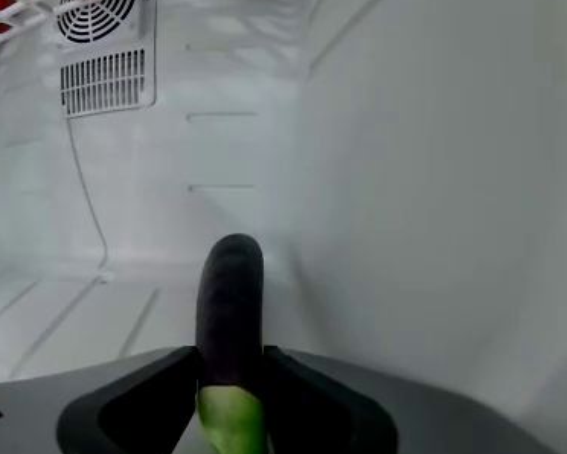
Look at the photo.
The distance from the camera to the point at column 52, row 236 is 16.3 centimeters.
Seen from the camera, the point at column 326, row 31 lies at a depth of 11.4 centimeters.
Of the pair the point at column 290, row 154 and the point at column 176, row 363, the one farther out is the point at column 290, row 154.
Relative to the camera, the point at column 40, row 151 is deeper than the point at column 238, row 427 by 6.5 centimeters.
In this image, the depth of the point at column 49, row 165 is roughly 14.5 centimeters.
